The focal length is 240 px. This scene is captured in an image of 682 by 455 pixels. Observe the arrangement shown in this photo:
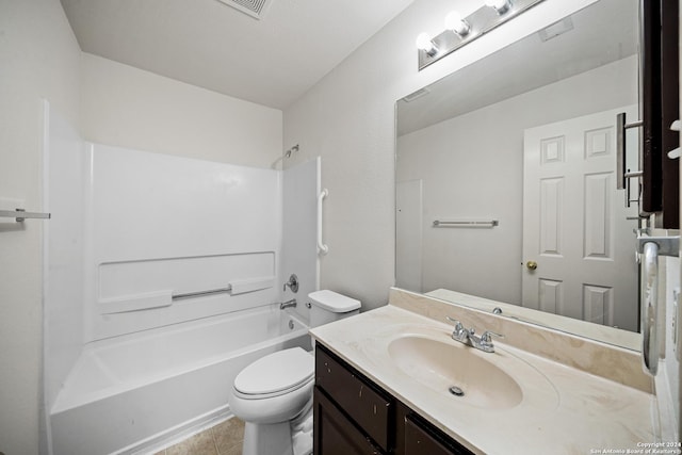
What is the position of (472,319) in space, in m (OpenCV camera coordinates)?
(0.55, 0.38, 1.01)

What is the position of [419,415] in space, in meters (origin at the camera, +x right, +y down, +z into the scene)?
(0.20, 0.48, 0.62)

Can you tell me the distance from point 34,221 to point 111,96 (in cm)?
124

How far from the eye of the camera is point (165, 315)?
6.46ft

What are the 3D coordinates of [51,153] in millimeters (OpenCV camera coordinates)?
(-1424, -362, 1196)

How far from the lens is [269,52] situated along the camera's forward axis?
1685 mm

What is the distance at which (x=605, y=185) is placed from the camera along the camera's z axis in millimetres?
756

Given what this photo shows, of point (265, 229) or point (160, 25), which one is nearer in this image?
point (160, 25)

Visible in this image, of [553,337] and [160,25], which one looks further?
[160,25]

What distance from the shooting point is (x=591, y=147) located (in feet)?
2.54

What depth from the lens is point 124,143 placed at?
6.07ft

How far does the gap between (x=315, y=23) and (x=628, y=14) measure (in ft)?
4.43

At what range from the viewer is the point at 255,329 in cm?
233

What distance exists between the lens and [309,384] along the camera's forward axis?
1.31 metres

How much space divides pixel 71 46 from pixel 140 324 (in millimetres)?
1900

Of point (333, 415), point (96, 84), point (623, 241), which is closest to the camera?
point (623, 241)

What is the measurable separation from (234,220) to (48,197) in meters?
1.19

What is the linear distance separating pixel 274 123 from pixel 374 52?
1.39m

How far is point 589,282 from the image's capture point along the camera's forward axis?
0.79m

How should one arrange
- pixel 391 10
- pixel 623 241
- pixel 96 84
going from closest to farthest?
pixel 623 241 → pixel 391 10 → pixel 96 84

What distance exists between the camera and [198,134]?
2154 millimetres

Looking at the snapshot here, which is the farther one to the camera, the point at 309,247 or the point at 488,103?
the point at 309,247

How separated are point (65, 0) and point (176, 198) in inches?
47.5
